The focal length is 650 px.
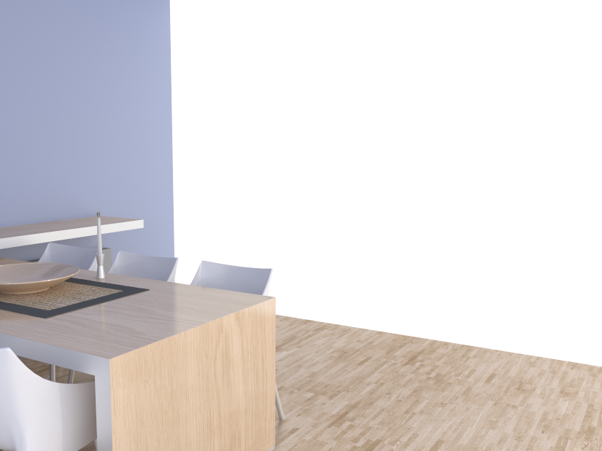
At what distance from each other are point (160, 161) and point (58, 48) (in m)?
1.34

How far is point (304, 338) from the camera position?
4.71 metres

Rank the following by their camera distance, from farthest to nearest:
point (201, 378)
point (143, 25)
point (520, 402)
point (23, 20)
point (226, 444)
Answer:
1. point (143, 25)
2. point (23, 20)
3. point (520, 402)
4. point (226, 444)
5. point (201, 378)

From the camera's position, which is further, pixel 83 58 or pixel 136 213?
pixel 136 213

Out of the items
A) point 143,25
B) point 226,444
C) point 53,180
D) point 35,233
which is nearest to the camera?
point 226,444

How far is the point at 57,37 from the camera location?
4.57 metres

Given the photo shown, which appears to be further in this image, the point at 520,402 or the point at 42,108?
the point at 42,108

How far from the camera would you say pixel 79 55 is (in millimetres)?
4761

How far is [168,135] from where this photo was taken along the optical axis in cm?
567

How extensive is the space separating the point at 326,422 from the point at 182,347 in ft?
4.02

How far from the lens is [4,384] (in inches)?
75.3

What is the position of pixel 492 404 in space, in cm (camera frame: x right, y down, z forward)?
(105, 98, 354)

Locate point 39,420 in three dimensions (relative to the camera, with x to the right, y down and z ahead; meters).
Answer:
(-0.82, 0.61, 1.98)

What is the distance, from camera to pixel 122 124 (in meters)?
5.18

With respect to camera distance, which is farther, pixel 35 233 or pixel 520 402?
pixel 35 233

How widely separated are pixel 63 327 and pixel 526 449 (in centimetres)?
213

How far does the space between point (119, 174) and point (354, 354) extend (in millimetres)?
2374

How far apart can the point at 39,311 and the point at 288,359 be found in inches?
78.4

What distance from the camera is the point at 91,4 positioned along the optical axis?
483cm

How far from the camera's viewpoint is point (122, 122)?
5175 millimetres

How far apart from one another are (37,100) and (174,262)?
1849 mm

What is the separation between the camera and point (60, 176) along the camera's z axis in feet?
15.3

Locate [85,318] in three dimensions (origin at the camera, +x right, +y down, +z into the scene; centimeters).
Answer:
(-84, 36, 250)
